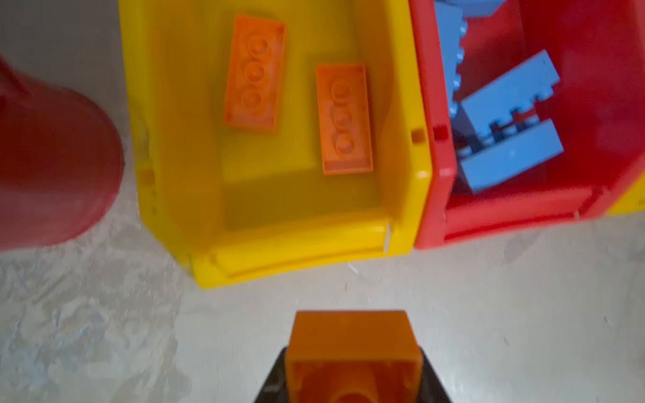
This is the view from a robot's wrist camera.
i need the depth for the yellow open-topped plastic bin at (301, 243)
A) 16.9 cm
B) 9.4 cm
A
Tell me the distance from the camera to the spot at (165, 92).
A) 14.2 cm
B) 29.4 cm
A
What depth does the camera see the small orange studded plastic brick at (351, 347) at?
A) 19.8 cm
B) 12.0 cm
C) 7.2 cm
C
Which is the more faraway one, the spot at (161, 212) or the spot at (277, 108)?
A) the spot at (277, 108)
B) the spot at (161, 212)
A
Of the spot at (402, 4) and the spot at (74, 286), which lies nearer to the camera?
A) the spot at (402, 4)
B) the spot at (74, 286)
A
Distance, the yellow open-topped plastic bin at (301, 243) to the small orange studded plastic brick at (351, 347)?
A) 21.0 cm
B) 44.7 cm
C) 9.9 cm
C
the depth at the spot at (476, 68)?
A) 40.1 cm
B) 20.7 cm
B
